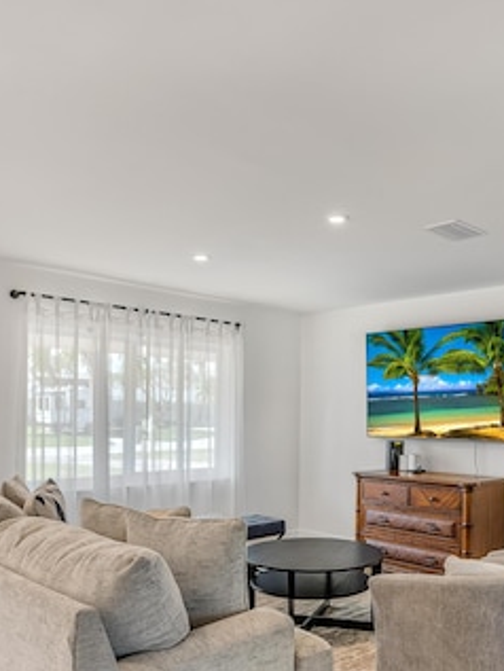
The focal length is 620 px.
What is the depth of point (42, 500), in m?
3.209
